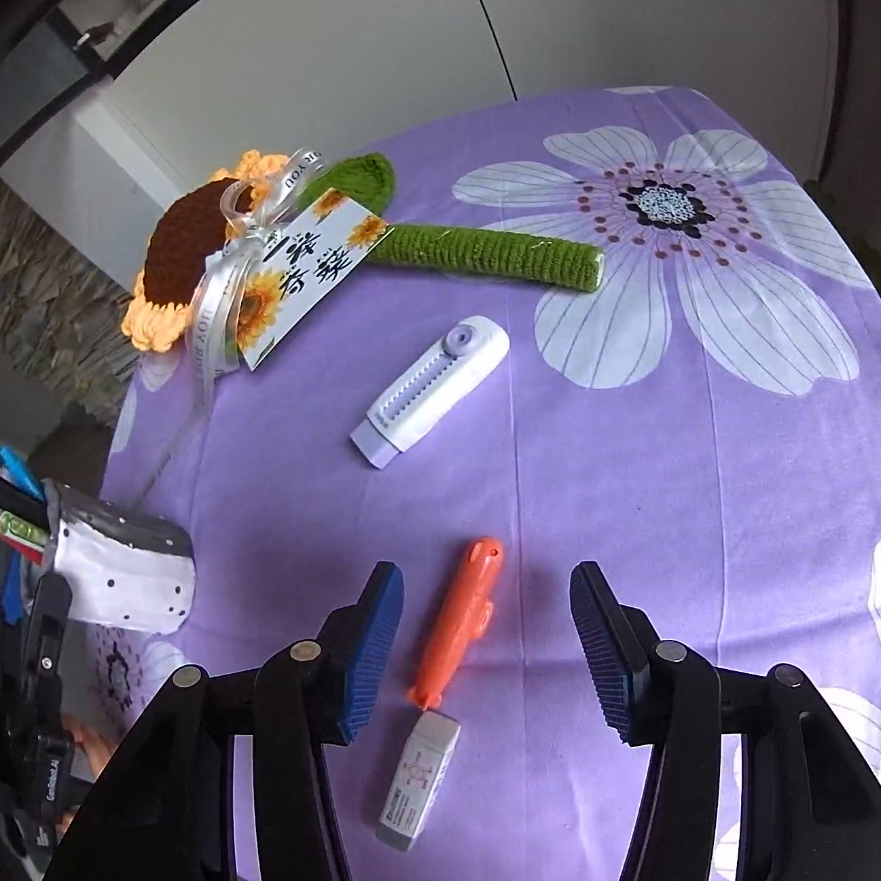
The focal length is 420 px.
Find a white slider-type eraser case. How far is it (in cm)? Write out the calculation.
Pixel: (431, 392)
Endpoints: (361, 453), (497, 324)
Size in pixels = √((497 − 361)² + (453 − 324)²) = 187 px
Actual size ≈ 7.9 cm
Distance = focal length × actual size ÷ size in pixels = 420 × 7.9 ÷ 187 = 17.7 cm
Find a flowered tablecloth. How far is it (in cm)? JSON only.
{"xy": [692, 508], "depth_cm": 13.6}
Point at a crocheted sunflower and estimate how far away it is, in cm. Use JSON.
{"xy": [183, 248], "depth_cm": 22.6}
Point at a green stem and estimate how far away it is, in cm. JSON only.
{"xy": [488, 253], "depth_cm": 18.1}
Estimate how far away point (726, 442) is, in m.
0.14
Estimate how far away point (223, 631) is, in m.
0.17
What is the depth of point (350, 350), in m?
0.21
